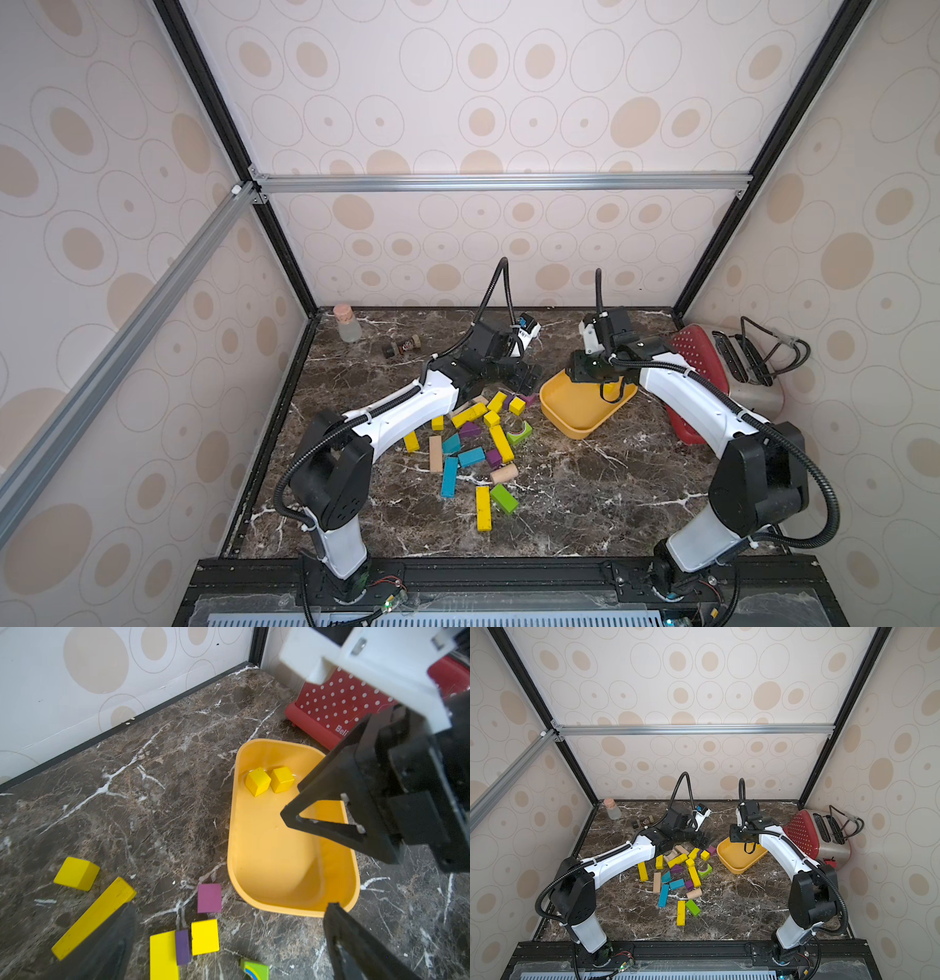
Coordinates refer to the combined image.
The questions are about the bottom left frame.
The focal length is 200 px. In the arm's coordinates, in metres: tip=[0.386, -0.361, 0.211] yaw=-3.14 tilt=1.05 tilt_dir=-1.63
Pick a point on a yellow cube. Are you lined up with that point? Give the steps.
Yellow cube: at (204, 936)
Going straight down, the gripper lands at: (215, 928)
Gap right in the picture: about -0.012 m
Gap up in the picture: about -0.008 m
Picture right, in the arm's axes = (cos(yaw), sin(yaw)) = (cos(-3.14), sin(-3.14)) = (-1.000, -0.002)
Picture up, in the arm's axes = (-sin(yaw), cos(yaw)) = (0.002, -1.000)
Move = gap right * picture right + gap up * picture up = -0.012 * (-1.000, -0.002) + (-0.008) * (0.002, -1.000) = (0.012, 0.008) m
Goal = tip + move = (0.386, -0.361) + (0.012, 0.008) = (0.398, -0.353) m
Distance to move = sqrt(0.012^2 + 0.008^2) = 0.014 m
Lined up (within 0.02 m)? 0.014 < 0.02, so yes
